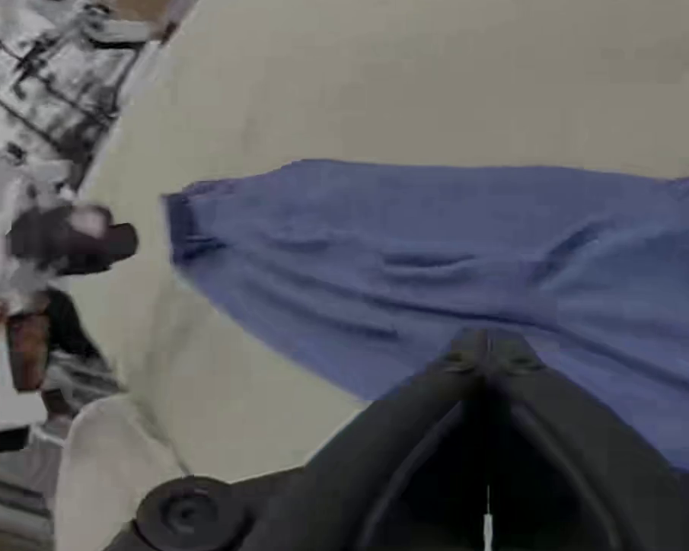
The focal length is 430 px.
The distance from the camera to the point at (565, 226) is 21.2 cm.
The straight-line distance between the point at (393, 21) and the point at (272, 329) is 34.1 cm.
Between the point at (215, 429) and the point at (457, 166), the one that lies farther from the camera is the point at (215, 429).
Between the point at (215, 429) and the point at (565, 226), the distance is 34.2 cm.
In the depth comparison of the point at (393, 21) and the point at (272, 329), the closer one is the point at (272, 329).
